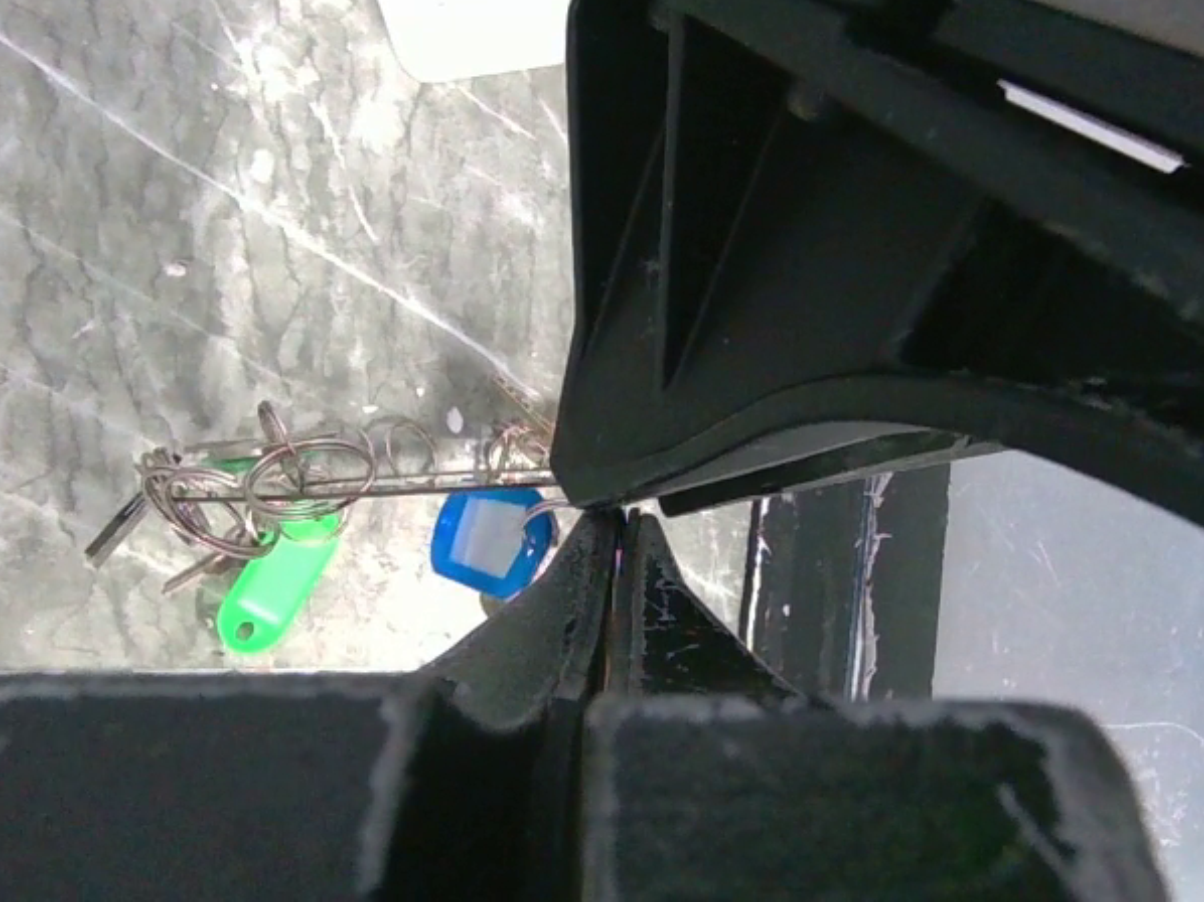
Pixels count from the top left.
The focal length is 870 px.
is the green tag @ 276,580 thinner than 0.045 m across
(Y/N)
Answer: Y.
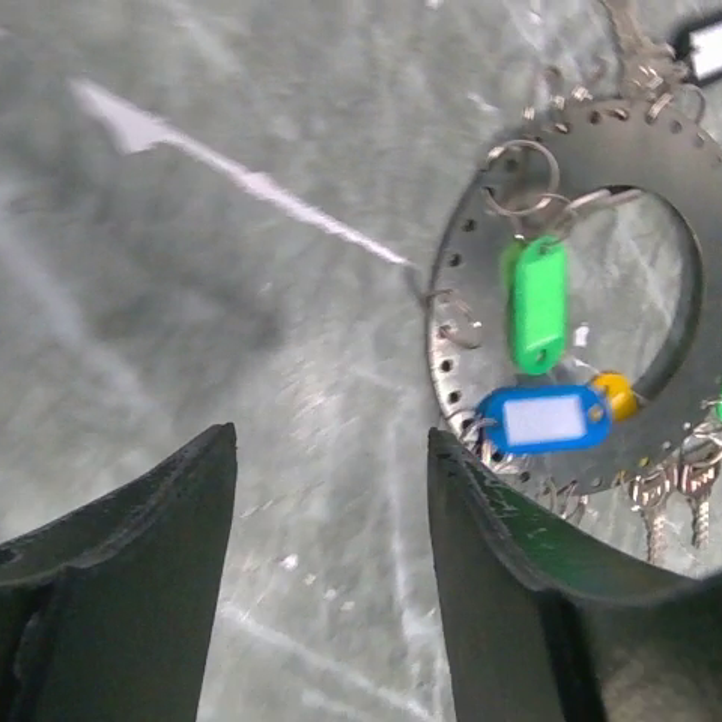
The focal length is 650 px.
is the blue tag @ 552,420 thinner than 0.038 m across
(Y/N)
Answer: Y.
